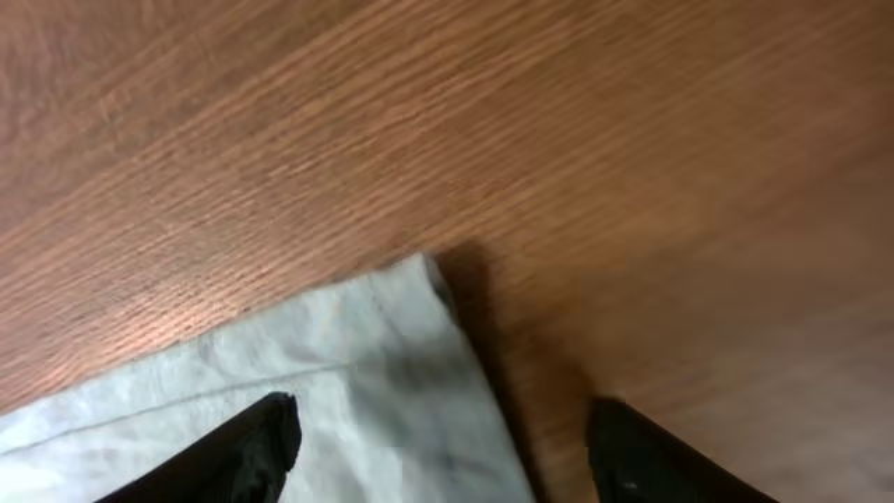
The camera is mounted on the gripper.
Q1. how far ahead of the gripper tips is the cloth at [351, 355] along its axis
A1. 21 mm

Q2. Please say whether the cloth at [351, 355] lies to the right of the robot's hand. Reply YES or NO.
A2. NO

